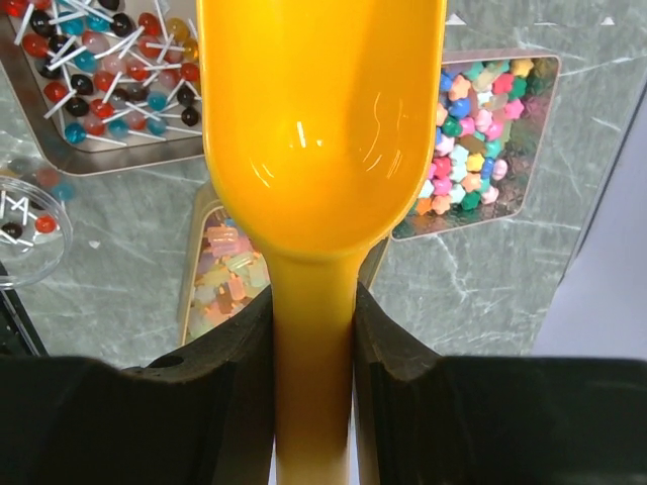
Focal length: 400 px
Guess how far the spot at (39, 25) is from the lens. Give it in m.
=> about 0.254 m
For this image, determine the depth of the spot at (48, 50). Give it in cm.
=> about 26.3 cm
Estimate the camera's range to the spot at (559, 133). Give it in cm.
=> about 48.1 cm
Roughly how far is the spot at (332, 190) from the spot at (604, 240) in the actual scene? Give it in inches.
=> about 25.3 in
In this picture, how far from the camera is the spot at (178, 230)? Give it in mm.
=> about 374 mm
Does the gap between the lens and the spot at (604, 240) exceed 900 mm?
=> no
